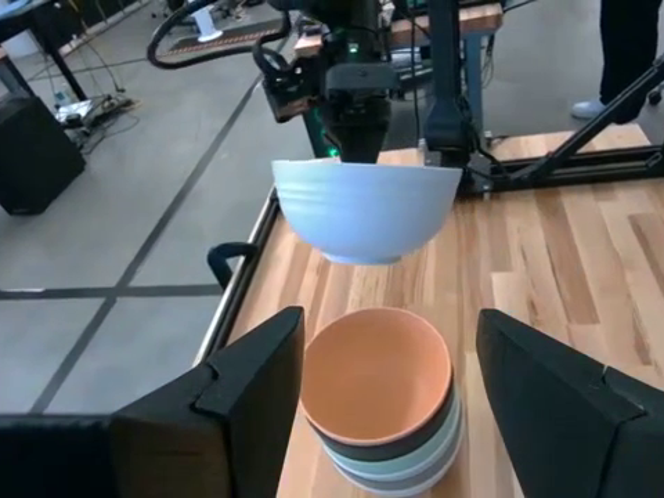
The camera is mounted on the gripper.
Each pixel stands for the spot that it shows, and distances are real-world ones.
- the point at 64,393 → the point at 607,284 length: 203 cm.
- the point at 386,299 z-depth: 69 cm.
- closer to camera (the point at 132,328 vs the point at 118,133): The point at 132,328.
- distant one of the point at 64,393, the point at 321,65: The point at 64,393.
- depth to the point at 443,299: 66 cm.
- the point at 607,284 camera distance: 61 cm.
- the point at 443,299 distance from the point at 386,299: 9 cm.
